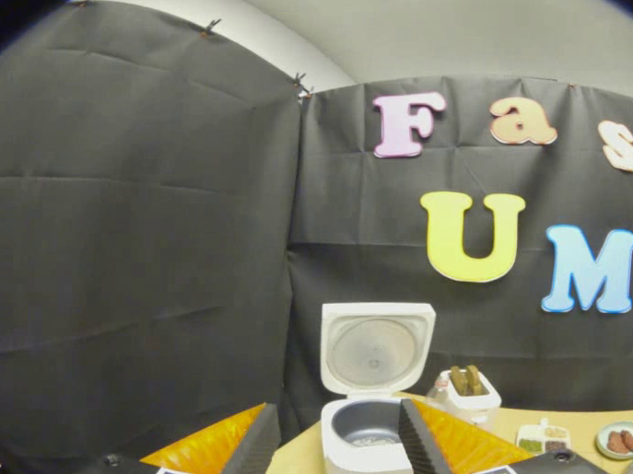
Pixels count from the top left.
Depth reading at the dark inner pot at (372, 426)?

0.593 meters

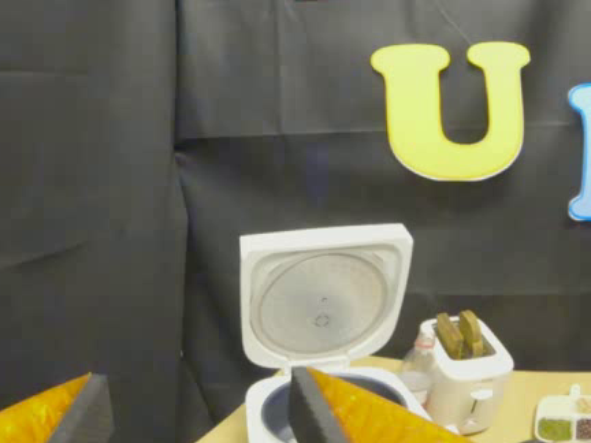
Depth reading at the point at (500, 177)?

0.915 meters

